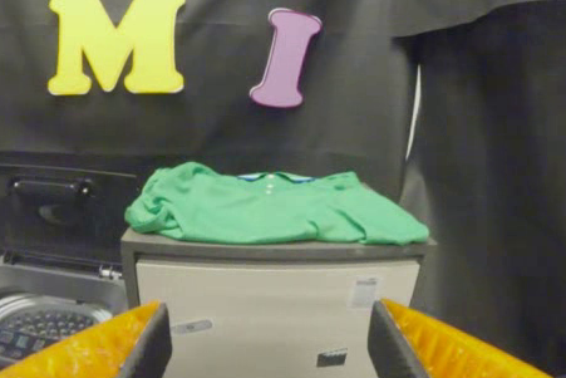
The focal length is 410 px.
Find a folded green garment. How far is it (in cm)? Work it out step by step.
Pixel: (271, 206)
Endpoints: (132, 201), (407, 211)
Span in pixels = √((407 - 132)² + (211 - 201)²) = 275 px
True span ≈ 37.0 cm
Distance = focal length · true span / span in pixels = 410 · 37.0 / 275 = 55.2 cm
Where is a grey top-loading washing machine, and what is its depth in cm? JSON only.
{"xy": [1, 315], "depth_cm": 57.6}
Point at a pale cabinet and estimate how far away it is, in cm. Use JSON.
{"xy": [266, 372], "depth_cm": 46.1}
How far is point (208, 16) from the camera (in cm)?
96.9
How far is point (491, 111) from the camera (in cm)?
74.7
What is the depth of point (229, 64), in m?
1.004
